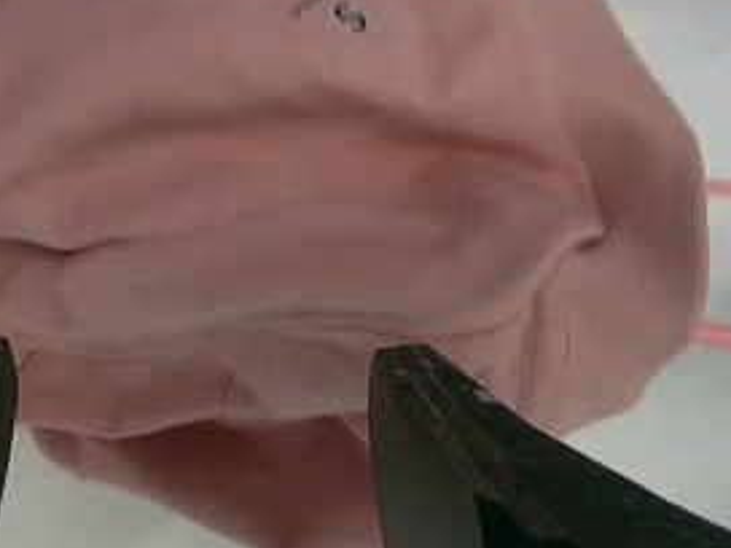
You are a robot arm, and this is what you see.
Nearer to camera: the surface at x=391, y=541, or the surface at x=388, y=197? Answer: the surface at x=391, y=541
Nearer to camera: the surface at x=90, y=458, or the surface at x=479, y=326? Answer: the surface at x=479, y=326
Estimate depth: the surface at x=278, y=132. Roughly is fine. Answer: 8 inches
